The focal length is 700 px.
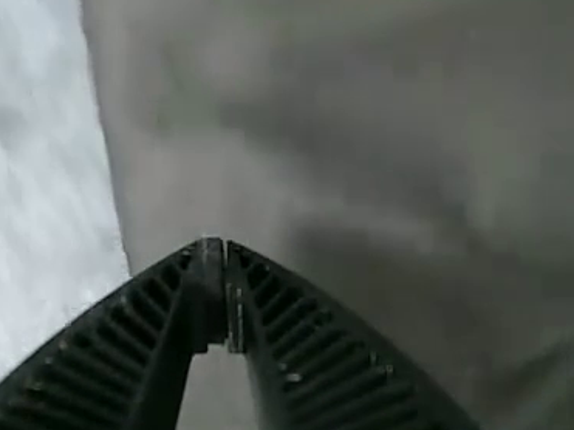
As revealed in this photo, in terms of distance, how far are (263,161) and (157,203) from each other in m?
0.028

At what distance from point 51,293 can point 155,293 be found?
73 mm

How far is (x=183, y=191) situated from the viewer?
17.2 centimetres

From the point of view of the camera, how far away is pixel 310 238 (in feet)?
0.571

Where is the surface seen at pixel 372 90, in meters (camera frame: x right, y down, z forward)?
(0.020, -0.029, 0.166)

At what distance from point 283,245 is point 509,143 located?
0.196ft

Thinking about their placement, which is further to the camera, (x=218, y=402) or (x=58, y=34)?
(x=218, y=402)

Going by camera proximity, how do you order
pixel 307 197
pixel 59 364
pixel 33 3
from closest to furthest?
pixel 59 364 → pixel 33 3 → pixel 307 197

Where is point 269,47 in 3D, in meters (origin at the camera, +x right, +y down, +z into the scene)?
(-0.004, -0.039, 0.160)

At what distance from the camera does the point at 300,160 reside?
0.171 metres

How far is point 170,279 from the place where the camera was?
0.123 metres

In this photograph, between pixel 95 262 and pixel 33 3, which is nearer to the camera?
pixel 33 3

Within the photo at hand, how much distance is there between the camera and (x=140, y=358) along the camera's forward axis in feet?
0.334

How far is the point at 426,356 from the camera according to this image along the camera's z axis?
0.604 feet

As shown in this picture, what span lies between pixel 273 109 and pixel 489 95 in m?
0.052

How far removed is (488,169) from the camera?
0.564ft

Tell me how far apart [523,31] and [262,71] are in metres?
0.061

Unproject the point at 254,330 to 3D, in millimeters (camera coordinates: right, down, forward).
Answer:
(-5, 17, 108)

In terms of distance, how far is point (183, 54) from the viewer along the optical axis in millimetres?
159

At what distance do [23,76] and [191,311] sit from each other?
0.250ft

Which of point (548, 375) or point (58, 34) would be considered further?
point (548, 375)

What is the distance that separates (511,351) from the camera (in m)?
0.185

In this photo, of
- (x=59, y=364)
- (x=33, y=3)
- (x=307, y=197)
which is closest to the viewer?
(x=59, y=364)
